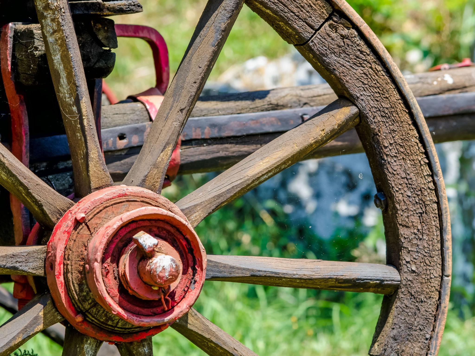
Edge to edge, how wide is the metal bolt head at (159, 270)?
My estimate is 0.060 metres.
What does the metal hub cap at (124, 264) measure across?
Probably around 0.240 metres.
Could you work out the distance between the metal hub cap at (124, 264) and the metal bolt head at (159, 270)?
Somewhere around 0.064 metres.
